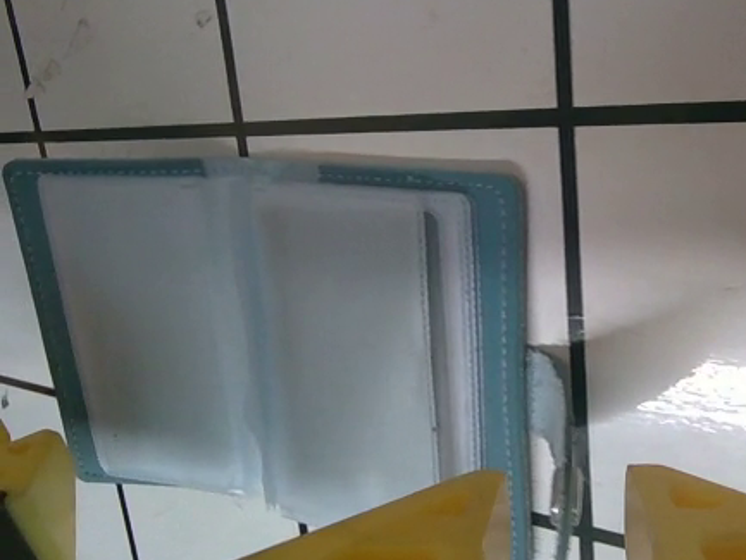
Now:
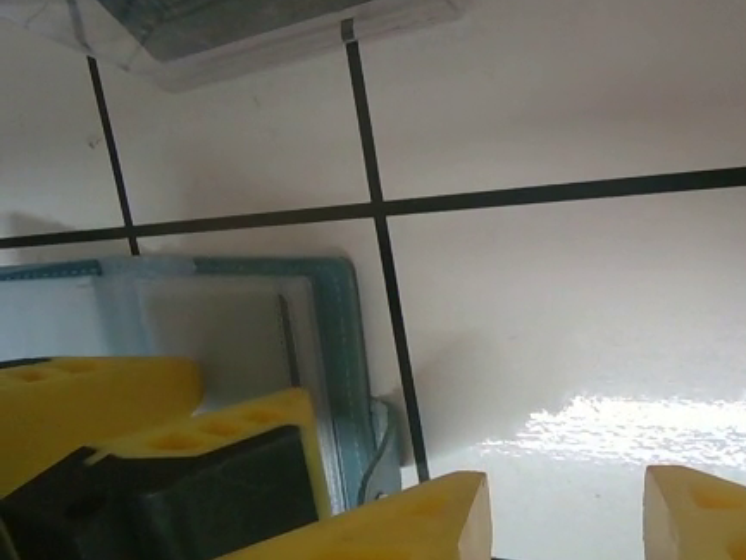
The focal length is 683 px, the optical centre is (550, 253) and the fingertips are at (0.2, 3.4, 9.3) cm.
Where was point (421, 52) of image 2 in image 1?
out of view
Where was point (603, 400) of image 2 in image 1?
out of view
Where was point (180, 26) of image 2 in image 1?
out of view
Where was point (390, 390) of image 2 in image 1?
[554, 339]
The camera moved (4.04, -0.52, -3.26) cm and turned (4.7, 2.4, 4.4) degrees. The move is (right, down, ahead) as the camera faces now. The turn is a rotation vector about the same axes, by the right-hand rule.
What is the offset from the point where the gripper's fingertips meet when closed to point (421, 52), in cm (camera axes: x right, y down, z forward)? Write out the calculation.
Match in image 1: out of view, so can't triangulate
Depth ≈ 16.3 cm
Right of the camera = (x − centre x) × depth ÷ focal length = (421 − 550) × 16.3 ÷ 683 = -3.1 cm
Down from the camera = (y − centre y) × depth ÷ focal length = (52 − 253) × 16.3 ÷ 683 = -4.8 cm
Offset = (right, down, depth) − fingertips = (-3.1, -4.8, 16.3) − (0.2, 3.4, 9.3) = (-3.3, -8.2, 7.0) cm
Would closing now pinch that exact spot? no
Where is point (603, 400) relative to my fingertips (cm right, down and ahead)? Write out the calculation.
Match in image 1: out of view, so can't triangulate
Depth ≈ 16.3 cm
Right of the camera = (x − centre x) × depth ÷ focal length = (603 − 550) × 16.3 ÷ 683 = 1.3 cm
Down from the camera = (y − centre y) × depth ÷ focal length = (400 − 253) × 16.3 ÷ 683 = 3.5 cm
Offset = (right, down, depth) − fingertips = (1.3, 3.5, 16.3) − (0.2, 3.4, 9.3) = (1.1, 0.1, 7.0) cm
Would closing now pinch that exact spot? no
